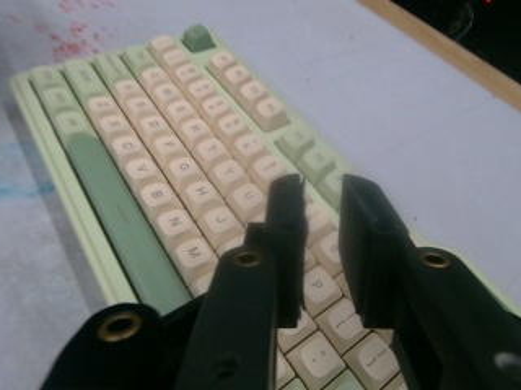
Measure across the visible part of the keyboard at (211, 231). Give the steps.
Real span ~ 13.4 cm
Edge pixels: (99, 281), (350, 169)
Span in pixels = sqrt((350 - 99)**2 + (281 - 169)**2) = 275 px
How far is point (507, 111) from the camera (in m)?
0.34
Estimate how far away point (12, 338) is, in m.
0.15
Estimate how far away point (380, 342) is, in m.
0.14
